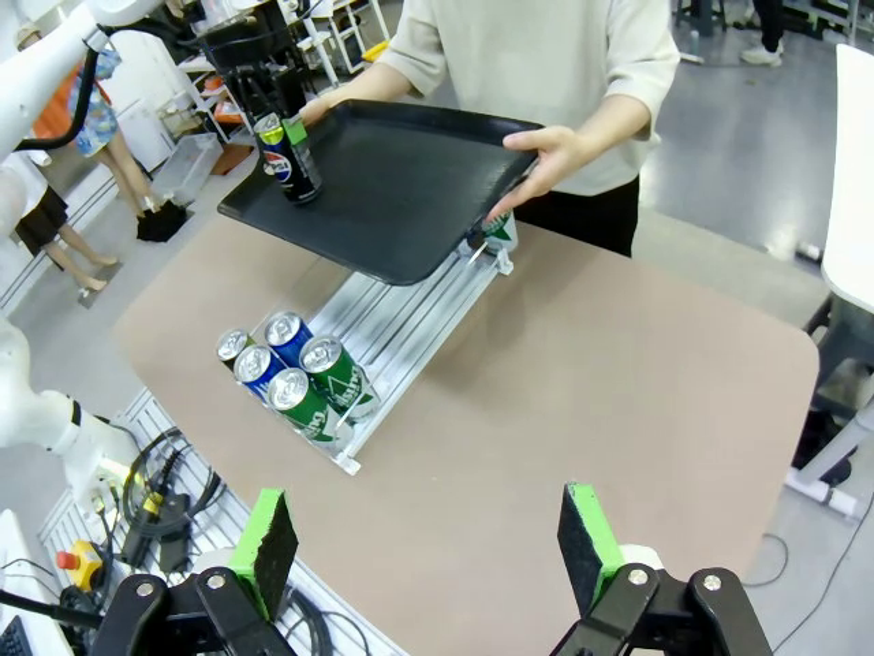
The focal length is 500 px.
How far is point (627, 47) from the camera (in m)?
0.566
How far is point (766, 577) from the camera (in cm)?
108.7
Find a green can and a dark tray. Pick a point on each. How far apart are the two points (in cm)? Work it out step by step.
Green can: at (292, 397), depth ≈ 52.1 cm
Dark tray: at (414, 174), depth ≈ 60.3 cm
Offset across the image ≈ 29.9 cm
Depth offset = 60.3 - 52.1 = 8.2 cm
Total distance = √(offset across the image² + depth offset²) = √(29.9² + 8.2²) = 31.0 cm
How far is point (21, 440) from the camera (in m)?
0.633
